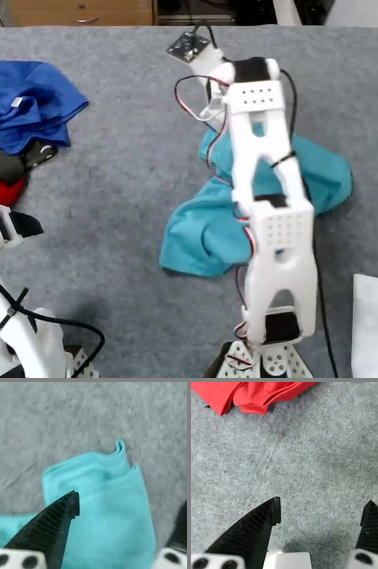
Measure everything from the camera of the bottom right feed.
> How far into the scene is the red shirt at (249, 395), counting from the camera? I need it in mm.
~150 millimeters
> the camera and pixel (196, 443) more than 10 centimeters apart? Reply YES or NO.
YES
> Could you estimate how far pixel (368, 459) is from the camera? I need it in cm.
~20.1 centimeters
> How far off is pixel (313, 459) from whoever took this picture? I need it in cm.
~20.3 centimeters
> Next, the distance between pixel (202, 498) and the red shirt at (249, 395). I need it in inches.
~5.5 inches
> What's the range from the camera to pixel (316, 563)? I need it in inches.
~9.6 inches
